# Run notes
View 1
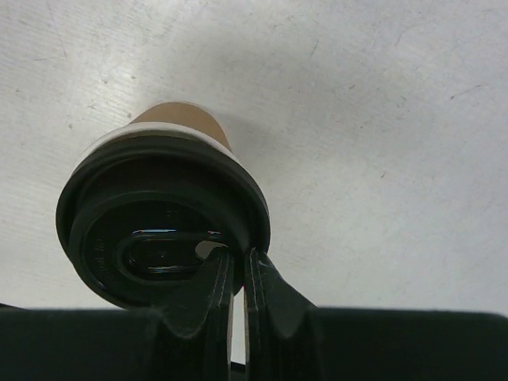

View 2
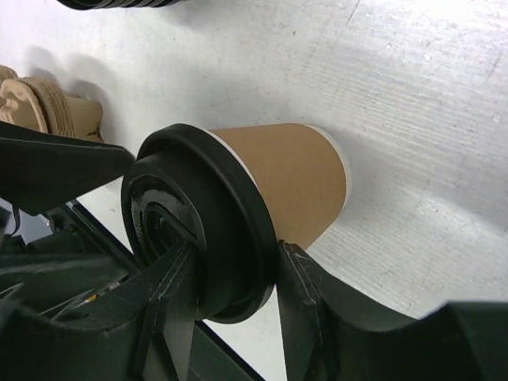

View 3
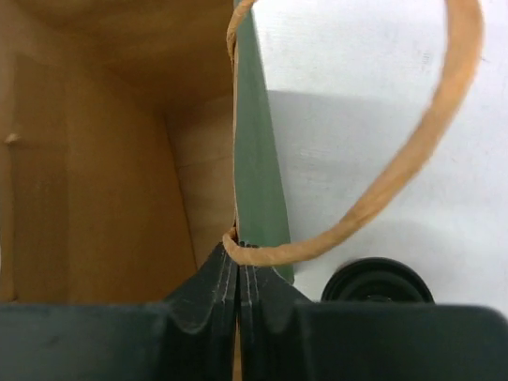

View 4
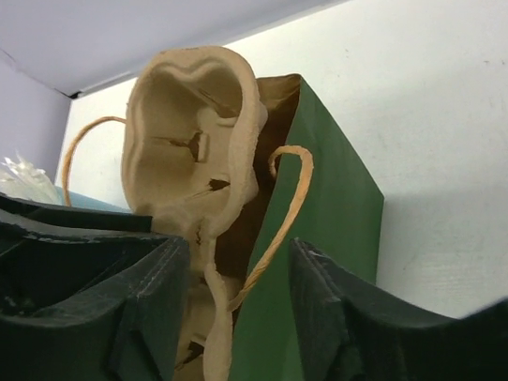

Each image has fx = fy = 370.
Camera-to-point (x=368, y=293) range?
87 mm.

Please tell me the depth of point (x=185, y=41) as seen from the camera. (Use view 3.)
267 mm.

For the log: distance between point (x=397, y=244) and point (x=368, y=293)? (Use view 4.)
374 mm.

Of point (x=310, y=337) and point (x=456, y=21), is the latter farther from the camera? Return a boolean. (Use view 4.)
True

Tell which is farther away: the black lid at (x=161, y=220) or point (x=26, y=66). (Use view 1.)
Point (x=26, y=66).

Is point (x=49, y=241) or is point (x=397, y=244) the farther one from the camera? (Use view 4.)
Point (x=397, y=244).

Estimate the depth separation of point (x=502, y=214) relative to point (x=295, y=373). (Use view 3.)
346 mm.

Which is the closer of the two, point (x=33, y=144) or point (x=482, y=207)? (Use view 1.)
Point (x=33, y=144).

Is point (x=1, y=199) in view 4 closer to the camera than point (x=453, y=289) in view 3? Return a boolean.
True

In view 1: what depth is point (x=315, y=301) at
330 mm.

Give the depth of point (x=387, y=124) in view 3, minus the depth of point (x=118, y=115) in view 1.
156 mm.

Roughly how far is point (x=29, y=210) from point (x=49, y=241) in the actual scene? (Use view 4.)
45 mm.

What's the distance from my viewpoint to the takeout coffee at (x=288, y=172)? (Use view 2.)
154 mm.

